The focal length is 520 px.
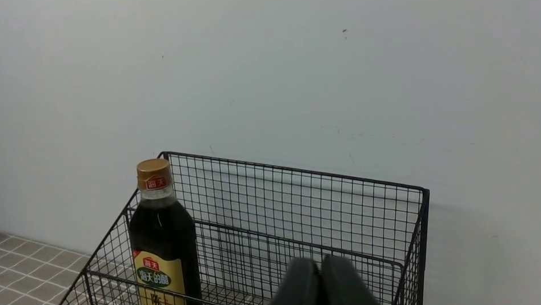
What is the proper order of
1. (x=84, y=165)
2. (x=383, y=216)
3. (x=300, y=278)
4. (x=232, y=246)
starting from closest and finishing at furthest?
1. (x=300, y=278)
2. (x=383, y=216)
3. (x=232, y=246)
4. (x=84, y=165)

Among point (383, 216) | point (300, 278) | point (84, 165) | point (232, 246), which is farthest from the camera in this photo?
point (84, 165)

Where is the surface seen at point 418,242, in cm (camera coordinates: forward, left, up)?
(57.4, -16.7, -10.1)

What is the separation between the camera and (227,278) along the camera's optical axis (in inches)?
32.24

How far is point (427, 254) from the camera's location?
63.7 cm

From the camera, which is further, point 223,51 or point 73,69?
point 73,69

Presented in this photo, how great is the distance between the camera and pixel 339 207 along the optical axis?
677 mm

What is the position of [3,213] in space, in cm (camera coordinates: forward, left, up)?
(109.3, 54.1, -12.5)

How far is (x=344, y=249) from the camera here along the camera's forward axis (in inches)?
27.32

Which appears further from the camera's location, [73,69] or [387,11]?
[73,69]

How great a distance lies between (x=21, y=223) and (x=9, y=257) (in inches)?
3.03

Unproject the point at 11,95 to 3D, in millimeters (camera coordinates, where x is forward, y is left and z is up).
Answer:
(935, 447, 99)

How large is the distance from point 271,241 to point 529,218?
1.145 ft

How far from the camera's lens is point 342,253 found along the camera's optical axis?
69.2cm

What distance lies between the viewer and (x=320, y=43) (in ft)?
2.003

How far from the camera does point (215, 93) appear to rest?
2.339ft

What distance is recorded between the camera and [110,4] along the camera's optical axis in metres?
0.750

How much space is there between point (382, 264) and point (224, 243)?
0.252 metres

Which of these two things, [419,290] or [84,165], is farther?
[84,165]

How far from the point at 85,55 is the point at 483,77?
57.6cm

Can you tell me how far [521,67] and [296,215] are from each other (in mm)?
346

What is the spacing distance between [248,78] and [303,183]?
15.6 centimetres

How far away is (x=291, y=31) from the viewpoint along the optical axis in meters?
0.623
